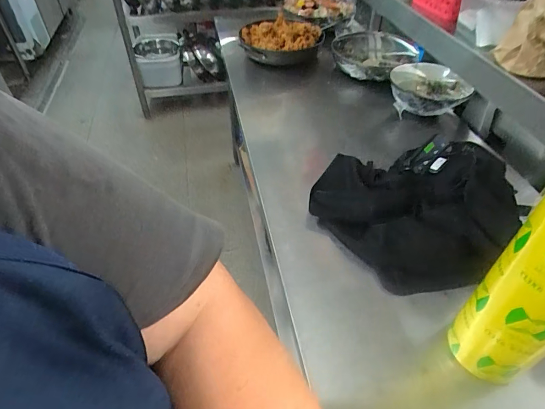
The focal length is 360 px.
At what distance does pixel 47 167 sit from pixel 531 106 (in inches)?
39.29

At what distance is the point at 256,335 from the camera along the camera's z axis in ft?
0.825

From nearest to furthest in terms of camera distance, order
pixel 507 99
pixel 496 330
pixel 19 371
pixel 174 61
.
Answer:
pixel 19 371 → pixel 496 330 → pixel 507 99 → pixel 174 61

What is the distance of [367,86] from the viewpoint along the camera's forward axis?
3.714 ft

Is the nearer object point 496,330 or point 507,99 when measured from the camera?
point 496,330

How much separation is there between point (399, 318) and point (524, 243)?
9.92 inches

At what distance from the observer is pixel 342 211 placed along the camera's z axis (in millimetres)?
705

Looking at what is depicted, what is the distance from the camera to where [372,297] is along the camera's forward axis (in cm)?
60.3

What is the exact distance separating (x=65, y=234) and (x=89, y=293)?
0.029 m

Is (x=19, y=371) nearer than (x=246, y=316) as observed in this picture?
Yes

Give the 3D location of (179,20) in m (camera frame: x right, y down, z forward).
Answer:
(-0.548, -1.086, 2.141)

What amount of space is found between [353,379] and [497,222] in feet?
1.157

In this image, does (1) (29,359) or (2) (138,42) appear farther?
(2) (138,42)

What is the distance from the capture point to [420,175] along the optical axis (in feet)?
2.352

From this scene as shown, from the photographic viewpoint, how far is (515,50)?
19.17 inches

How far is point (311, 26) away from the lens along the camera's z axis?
119.3 centimetres

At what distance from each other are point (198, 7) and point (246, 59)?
3.442 feet

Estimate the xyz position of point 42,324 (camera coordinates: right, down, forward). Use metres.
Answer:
(-0.090, 0.047, 0.142)

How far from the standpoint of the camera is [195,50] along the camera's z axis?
227.2cm

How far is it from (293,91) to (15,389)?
4.453 ft

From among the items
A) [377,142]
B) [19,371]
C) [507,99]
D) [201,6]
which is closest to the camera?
[19,371]

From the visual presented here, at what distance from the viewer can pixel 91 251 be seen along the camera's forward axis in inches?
6.76

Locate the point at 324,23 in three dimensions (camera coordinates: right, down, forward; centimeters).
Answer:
(19.5, -68.4, 137.3)
